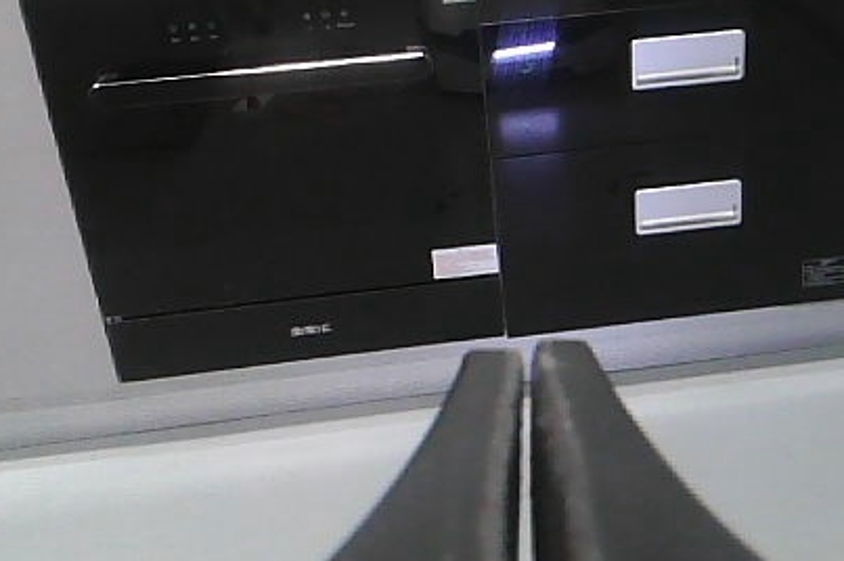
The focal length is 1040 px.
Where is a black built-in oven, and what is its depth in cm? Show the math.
Location: (271, 128)
Endpoints: (69, 184), (485, 134)
Size in pixels = sqrt((485 - 69)^2 + (184 - 134)^2) = 419 px
Real size: about 57.7 cm
Distance from the camera = focal length * real size / size in pixels = 1040 * 57.7 / 419 = 143.2 cm
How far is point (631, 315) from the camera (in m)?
1.652
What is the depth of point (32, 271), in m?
1.491
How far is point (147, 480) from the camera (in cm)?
154.6
